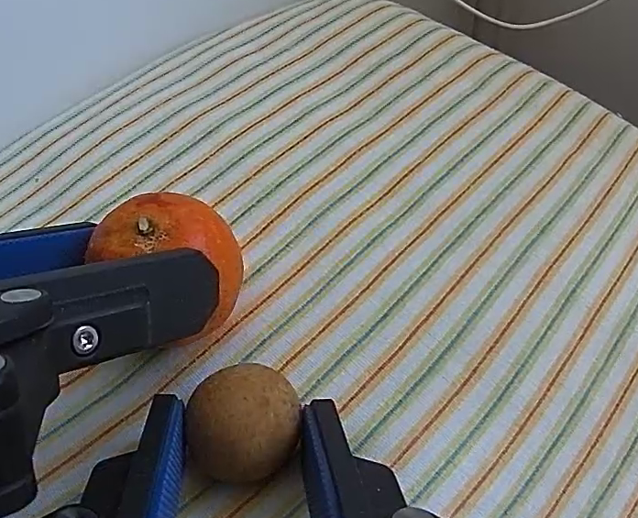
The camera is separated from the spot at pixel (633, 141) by 0.190 metres.
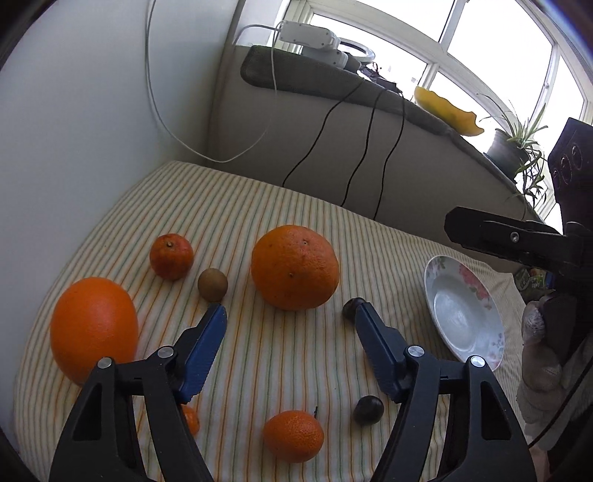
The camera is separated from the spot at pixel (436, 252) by 0.334 metres.
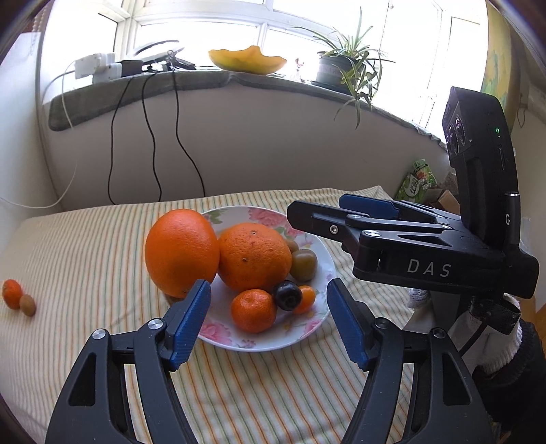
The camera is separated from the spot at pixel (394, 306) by 0.216 metres.
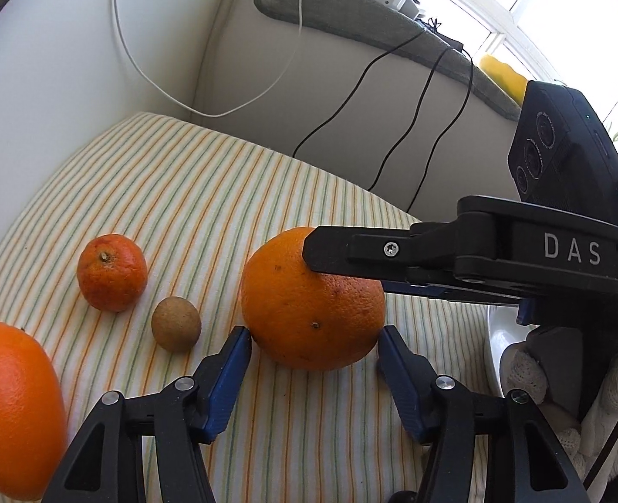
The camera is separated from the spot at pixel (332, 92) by 0.313 metres.
